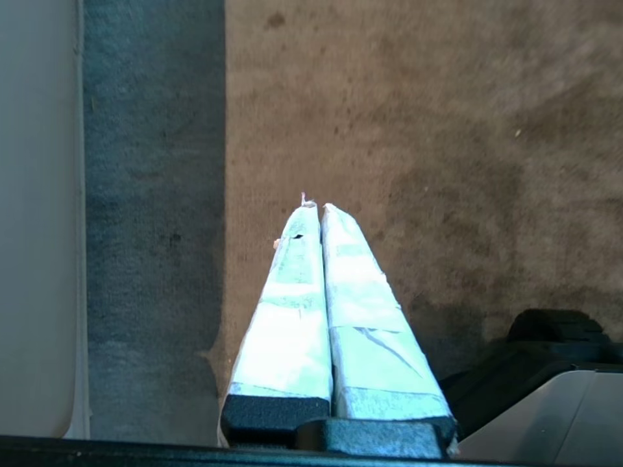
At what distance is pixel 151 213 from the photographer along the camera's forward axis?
587 millimetres

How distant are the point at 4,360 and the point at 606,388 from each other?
0.472m

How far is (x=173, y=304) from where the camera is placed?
59.5 centimetres

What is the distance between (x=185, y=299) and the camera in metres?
0.596

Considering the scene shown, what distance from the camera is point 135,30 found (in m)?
0.573

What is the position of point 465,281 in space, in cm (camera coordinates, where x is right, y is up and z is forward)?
(21.8, -6.9, 61.4)

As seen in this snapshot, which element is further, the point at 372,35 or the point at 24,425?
the point at 372,35

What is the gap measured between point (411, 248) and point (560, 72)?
31.3 centimetres

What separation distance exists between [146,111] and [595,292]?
684mm

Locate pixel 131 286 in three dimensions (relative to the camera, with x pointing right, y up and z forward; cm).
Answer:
(-26.2, -7.7, 59.1)

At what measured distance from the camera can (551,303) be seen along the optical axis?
2.037 feet

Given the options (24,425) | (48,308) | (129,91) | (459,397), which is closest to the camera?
(24,425)

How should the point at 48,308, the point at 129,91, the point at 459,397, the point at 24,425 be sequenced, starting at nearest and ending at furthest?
the point at 24,425 → the point at 48,308 → the point at 459,397 → the point at 129,91

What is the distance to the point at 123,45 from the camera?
573mm

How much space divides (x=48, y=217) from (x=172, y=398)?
366 mm

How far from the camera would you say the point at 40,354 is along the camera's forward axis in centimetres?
33.2

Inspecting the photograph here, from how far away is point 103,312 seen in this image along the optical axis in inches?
23.24

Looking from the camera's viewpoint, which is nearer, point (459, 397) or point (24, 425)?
point (24, 425)

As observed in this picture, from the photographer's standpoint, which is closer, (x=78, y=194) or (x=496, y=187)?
(x=78, y=194)

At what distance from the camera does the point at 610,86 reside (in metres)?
0.606

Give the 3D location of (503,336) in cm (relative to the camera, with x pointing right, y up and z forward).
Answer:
(27.3, -14.8, 62.0)

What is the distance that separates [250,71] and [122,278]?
0.347 meters

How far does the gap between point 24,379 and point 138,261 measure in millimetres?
294
